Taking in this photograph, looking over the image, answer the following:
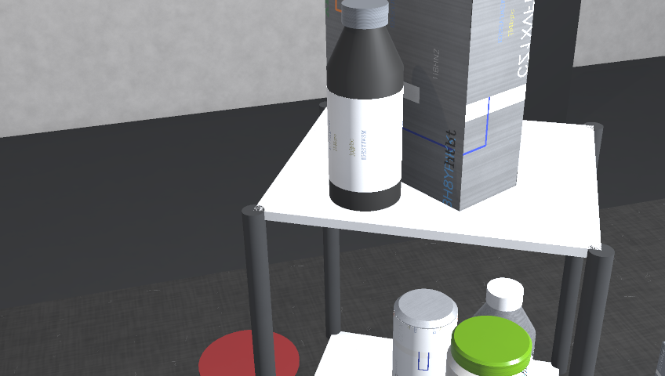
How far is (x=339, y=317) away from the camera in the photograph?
83.5 cm

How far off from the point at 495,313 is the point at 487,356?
73mm

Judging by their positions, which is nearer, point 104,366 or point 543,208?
point 543,208

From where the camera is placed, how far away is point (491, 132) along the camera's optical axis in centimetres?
53.9

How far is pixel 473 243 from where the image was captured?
20.63 inches

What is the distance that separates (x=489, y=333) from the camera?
2.034ft

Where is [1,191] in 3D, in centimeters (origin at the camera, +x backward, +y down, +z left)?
(-273.8, 1.2, 113.1)

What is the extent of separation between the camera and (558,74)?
2.957 meters

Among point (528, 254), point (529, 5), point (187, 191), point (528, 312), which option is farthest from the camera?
point (187, 191)

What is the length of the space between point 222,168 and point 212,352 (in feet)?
6.804

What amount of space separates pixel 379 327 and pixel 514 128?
371mm

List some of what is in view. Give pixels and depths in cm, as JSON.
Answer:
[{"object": "bottle", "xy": [365, 110], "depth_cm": 51.7}]

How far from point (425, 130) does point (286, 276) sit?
443 millimetres

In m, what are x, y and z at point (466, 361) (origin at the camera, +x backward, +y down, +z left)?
(-0.599, 0.130, -0.100)

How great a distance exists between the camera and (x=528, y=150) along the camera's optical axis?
2.083 feet

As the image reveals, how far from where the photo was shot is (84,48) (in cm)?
308.2

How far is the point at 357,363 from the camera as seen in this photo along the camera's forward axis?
800 millimetres

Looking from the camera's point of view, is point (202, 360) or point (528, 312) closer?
point (202, 360)
